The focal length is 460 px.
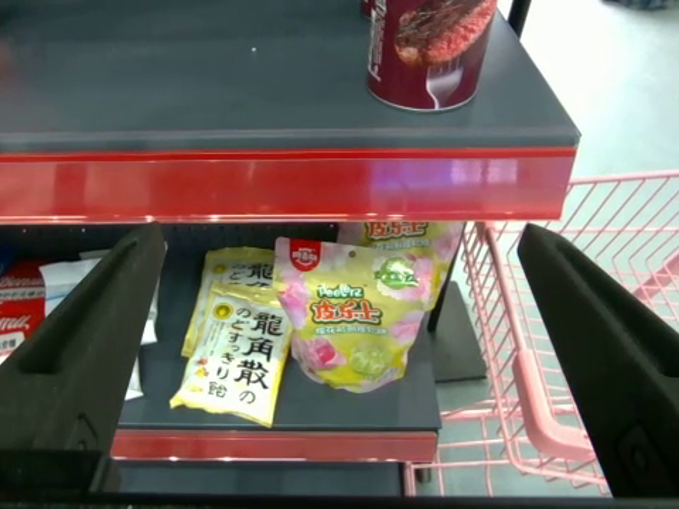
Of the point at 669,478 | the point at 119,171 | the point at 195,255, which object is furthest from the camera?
the point at 195,255

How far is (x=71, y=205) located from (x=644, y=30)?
3159 millimetres

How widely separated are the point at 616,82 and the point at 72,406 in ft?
8.812

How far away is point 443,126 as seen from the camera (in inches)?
9.96

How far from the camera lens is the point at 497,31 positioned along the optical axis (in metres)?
0.336

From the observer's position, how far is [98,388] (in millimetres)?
82

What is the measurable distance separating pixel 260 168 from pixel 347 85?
0.083 m

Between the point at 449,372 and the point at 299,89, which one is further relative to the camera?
the point at 449,372

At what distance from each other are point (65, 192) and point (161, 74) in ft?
0.344

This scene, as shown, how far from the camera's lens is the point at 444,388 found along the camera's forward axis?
1117 millimetres

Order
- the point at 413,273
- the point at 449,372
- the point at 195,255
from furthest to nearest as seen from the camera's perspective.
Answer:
the point at 449,372, the point at 195,255, the point at 413,273

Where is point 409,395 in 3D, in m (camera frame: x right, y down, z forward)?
(0.087, 0.178, 0.593)

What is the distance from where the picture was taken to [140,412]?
1.842 feet

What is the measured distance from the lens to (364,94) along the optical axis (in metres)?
0.278

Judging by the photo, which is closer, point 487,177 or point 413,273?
point 487,177

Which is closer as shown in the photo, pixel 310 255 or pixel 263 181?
pixel 263 181

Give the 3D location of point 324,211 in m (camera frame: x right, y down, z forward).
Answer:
(-0.009, -0.024, 0.259)

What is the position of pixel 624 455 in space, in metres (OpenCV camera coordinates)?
(0.051, 0.037, 0.088)

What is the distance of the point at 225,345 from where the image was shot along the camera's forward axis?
59.6 cm

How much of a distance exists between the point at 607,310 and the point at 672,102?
8.507ft

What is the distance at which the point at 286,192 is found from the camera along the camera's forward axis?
0.253 m

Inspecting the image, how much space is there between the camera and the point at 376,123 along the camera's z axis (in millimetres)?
253

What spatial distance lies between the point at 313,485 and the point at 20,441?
3.070 ft
